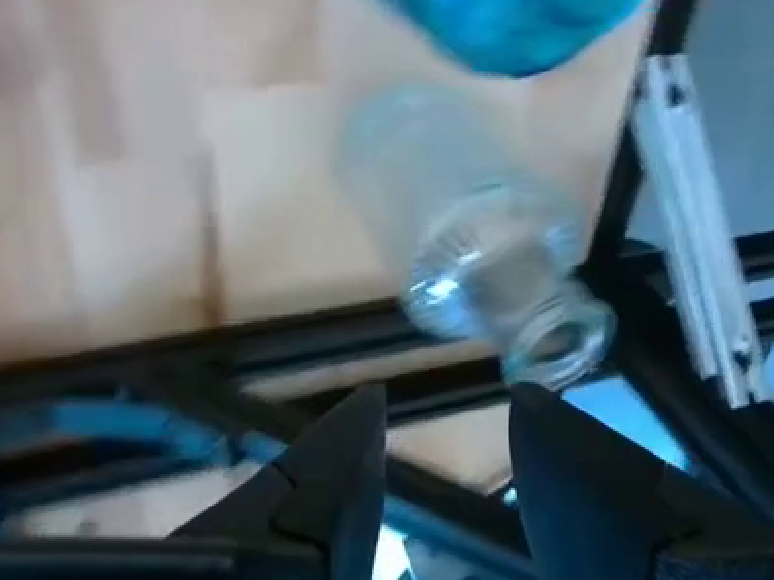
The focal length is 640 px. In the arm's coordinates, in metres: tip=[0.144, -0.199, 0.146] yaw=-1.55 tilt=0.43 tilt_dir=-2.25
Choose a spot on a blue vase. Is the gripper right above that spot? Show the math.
Blue vase: pixel (514, 4)
Going straight down, the gripper lands at: (279, 110)
Offset right in the image ≈ 0.045 m
Offset up in the image ≈ 0.050 m
Image right, in the arm's axes = (cos(yaw), sin(yaw)) = (cos(-1.55), sin(-1.55)) = (0.021, -1.000)
Image up, in the arm's axes = (-sin(yaw), cos(yaw)) = (1.000, 0.021)
Move = offset right × image right + offset up × image up = 0.045 × (0.021, -1.000) + 0.050 × (1.000, 0.021) = (0.051, -0.044) m
Target = tip + move = (0.144, -0.199) + (0.051, -0.044) = (0.195, -0.243) m
Distance to move = √(0.051² + (-0.044)²) = 0.067 m
Lined up (within 0.02 m)? 0.067 ≥ 0.02, so no
